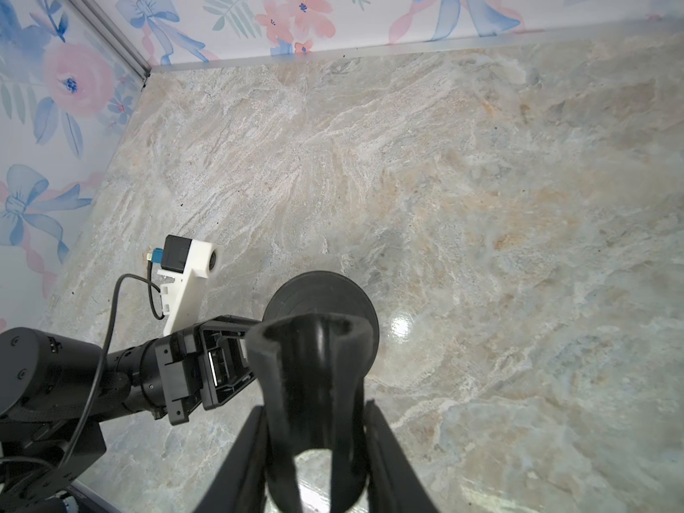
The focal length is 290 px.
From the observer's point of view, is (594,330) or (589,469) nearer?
(589,469)

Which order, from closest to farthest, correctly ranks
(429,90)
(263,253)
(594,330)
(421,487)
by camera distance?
(421,487) < (594,330) < (263,253) < (429,90)

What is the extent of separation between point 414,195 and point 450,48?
25.4 centimetres

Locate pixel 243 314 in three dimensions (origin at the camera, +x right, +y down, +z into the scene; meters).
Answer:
(-0.144, 0.079, 0.404)

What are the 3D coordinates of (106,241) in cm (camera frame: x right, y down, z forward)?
(-44.4, -2.6, 50.5)

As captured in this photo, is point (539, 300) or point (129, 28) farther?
point (129, 28)

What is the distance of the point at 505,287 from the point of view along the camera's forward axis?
0.35 m

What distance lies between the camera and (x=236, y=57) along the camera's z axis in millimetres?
585

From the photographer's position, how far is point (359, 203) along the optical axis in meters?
0.42

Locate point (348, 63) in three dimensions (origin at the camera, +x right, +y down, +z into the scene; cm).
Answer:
(0.8, -31.9, 51.2)

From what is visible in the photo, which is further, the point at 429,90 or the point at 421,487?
the point at 429,90

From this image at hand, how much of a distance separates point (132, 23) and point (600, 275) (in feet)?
2.91

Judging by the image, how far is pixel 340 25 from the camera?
49.6cm

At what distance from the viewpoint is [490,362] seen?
329 mm

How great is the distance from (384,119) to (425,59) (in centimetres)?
12.1

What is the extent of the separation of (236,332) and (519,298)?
12.21 inches

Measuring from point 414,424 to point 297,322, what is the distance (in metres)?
0.29

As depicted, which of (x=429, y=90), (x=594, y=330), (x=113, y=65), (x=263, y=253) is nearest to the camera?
(x=594, y=330)

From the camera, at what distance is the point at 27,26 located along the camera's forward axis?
1.547 feet

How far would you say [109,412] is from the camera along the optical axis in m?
0.24

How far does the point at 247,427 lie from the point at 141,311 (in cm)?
47.4

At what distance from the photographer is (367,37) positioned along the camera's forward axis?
506 millimetres

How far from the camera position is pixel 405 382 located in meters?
0.34
